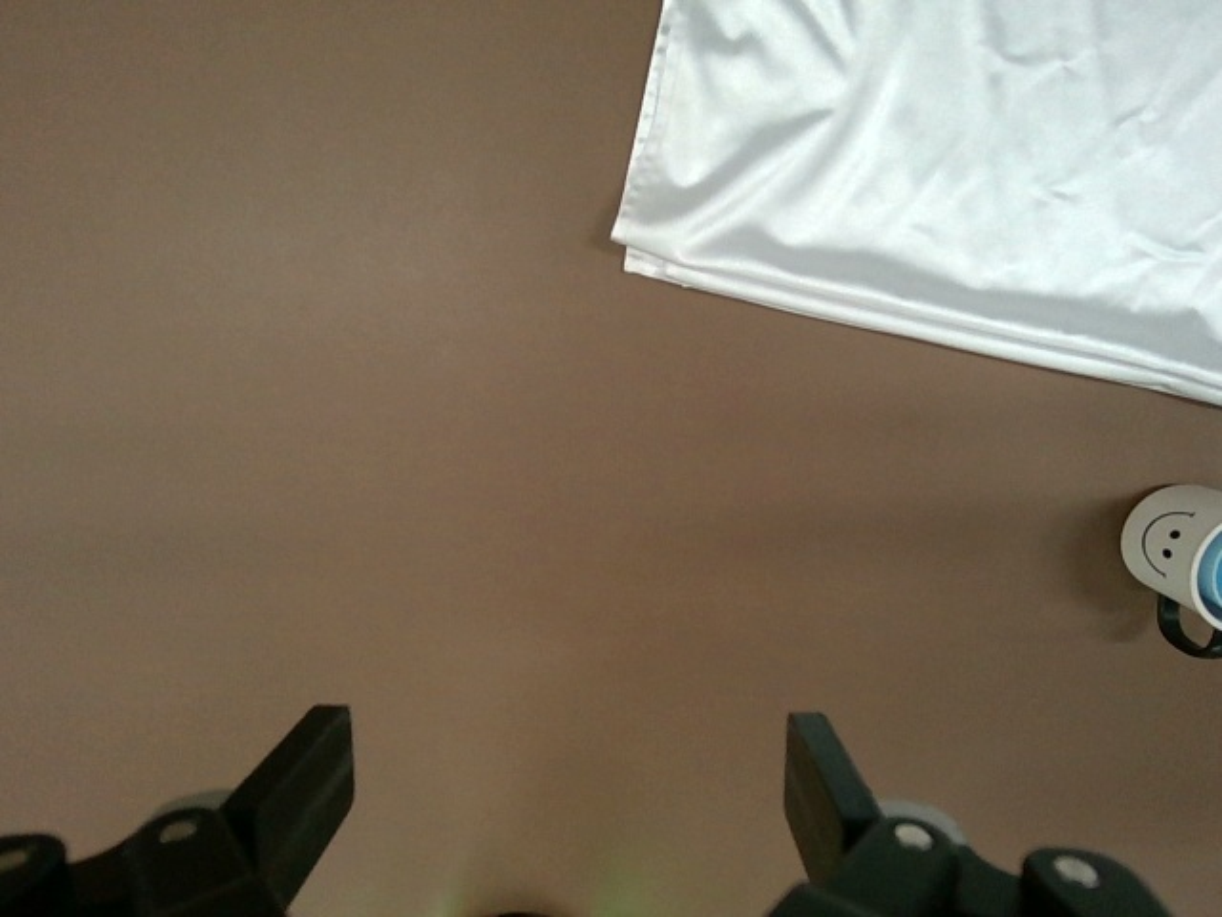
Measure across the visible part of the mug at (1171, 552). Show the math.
Physical size ≈ 12.2 cm
Edges: (1171, 488), (1171, 642)
Size in pixels = 642 − 488 = 154 px
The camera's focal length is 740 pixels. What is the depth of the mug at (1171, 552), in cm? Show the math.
Distance from the camera = focal length × physical size ÷ size in pixels = 740 × 12.2 ÷ 154 = 58.6 cm
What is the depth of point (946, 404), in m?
0.57
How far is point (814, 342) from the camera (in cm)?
56.4
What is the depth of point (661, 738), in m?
0.63
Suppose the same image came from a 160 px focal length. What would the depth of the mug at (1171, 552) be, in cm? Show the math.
Distance from the camera = focal length × physical size ÷ size in pixels = 160 × 12.2 ÷ 154 = 12.7 cm
